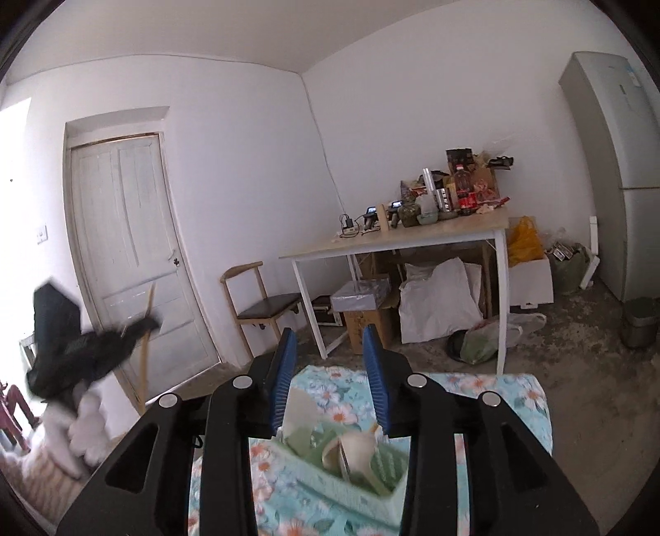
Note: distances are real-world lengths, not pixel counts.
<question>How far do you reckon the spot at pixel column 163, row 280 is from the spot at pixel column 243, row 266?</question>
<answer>Approx. 62.8 cm.</answer>
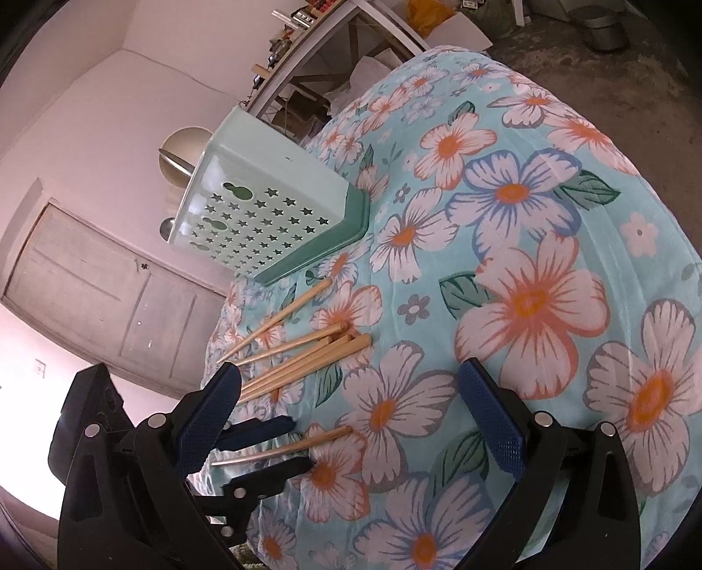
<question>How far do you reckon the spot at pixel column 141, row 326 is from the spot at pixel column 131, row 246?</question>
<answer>Approx. 54.8 cm.</answer>
